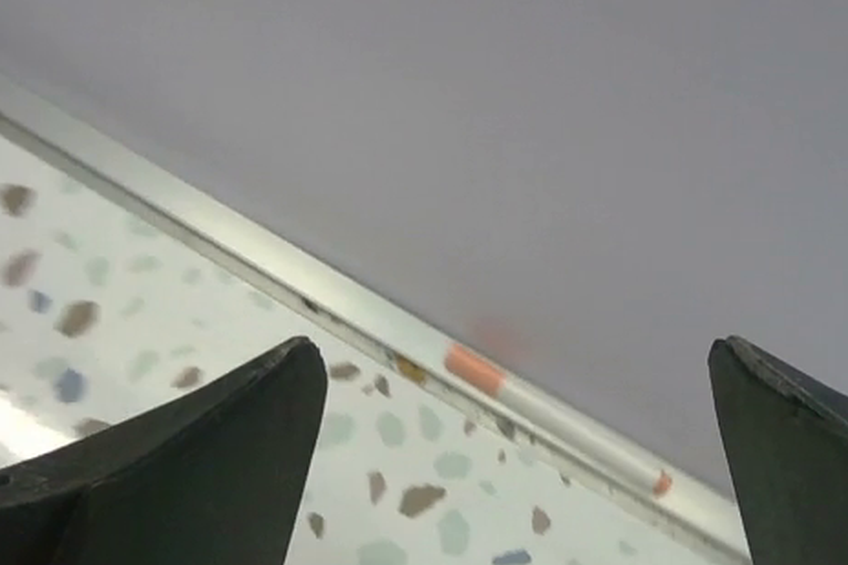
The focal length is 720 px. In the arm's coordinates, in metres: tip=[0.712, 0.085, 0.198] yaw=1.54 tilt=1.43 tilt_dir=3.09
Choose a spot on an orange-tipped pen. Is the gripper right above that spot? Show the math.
Orange-tipped pen: at (561, 430)
Spot straight below the gripper: (455, 535)
Offset right in the image ≈ 0.048 m
Offset up in the image ≈ 0.050 m
Image right, in the arm's axes = (cos(yaw), sin(yaw)) = (cos(1.54), sin(1.54)) = (0.031, 1.000)
Image up, in the arm's axes = (-sin(yaw), cos(yaw)) = (-1.000, 0.031)
Move = offset right · image right + offset up · image up = 0.048 · (0.031, 1.000) + 0.050 · (-1.000, 0.031) = (-0.049, 0.050) m
Goal = tip + move = (0.712, 0.085) + (-0.049, 0.050) = (0.663, 0.135) m
Length of the move = √((-0.049)² + 0.050²) = 0.070 m
Lined up (within 0.02 m)? 0.070 ≥ 0.02, so no
